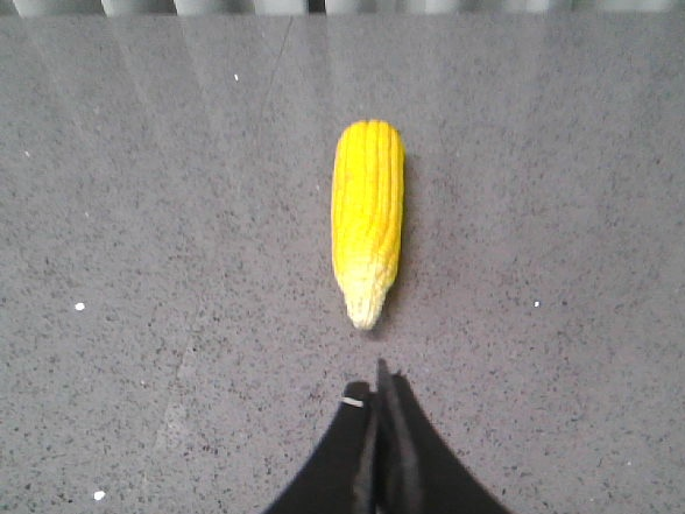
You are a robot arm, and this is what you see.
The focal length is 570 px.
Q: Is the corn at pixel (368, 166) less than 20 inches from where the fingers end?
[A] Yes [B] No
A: A
